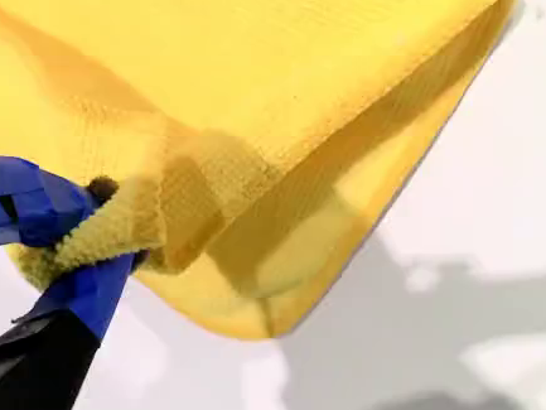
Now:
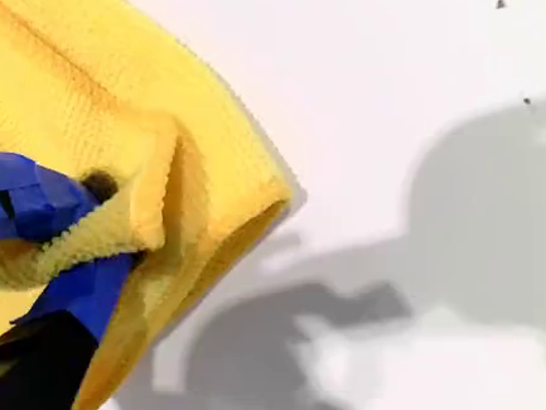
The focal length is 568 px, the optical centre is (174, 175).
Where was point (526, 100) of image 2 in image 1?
out of view
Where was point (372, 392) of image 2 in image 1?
[525, 372]
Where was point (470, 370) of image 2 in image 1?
out of view
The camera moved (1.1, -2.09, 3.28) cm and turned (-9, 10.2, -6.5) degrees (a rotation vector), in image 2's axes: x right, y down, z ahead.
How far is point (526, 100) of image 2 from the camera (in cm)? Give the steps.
Same point in image 1: out of view, so can't triangulate
Depth ≈ 12.1 cm
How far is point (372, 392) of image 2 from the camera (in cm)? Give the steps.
Same point in image 1: (525, 372)
Lens distortion: small
Corrected for the turn = (525, 372) rotated by (9, -10.2, 6.5) degrees = (371, 293)
Shift in y = 293 - 392 = -99 px
Pixels from centre = 293 - 175 = 118 px
Depth = (focal length * move down - pixels from centre * move ahead) / shift = (568 * (-2.09) - 118 * 3.28) / (-99) = (-1187.12 - 387.04) / (-99) = -1574.16 / (-99) = 15.9 cm
